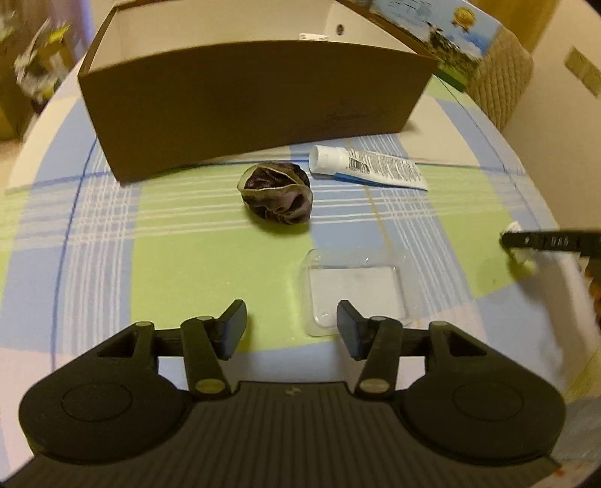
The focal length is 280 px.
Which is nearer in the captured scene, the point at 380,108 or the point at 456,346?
the point at 456,346

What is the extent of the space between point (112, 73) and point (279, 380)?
0.766 ft

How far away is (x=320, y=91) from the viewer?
0.226 meters

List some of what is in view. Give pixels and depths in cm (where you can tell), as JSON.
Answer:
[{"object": "clear plastic tray", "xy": [357, 293]}, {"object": "brown cardboard box", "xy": [255, 109], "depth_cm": 21.8}, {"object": "white tube", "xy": [370, 167], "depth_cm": 27.1}]

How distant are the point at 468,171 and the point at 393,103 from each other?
0.152 m

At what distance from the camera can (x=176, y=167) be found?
0.244 metres

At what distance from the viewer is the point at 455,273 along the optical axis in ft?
0.776

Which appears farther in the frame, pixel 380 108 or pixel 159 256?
pixel 380 108

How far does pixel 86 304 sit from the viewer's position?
0.166 metres

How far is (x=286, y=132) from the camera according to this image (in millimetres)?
260

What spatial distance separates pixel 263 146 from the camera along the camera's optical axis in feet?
0.869

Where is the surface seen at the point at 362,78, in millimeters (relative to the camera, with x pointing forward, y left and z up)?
(226, -64, 149)

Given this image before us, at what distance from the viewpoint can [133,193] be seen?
0.729ft

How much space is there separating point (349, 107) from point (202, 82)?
0.151 metres

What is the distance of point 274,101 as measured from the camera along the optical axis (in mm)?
219

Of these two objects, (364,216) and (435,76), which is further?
(435,76)

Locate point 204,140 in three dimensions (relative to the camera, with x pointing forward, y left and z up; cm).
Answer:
(22.5, 7.8, 8.5)

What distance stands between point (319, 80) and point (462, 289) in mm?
230
